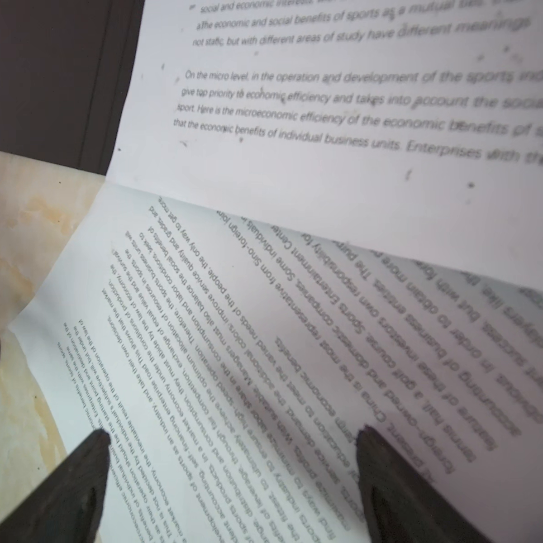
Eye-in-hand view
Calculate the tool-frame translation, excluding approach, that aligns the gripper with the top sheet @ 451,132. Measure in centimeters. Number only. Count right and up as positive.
(6.4, 8.2)
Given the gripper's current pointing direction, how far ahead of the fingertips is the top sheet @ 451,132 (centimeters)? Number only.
3.1
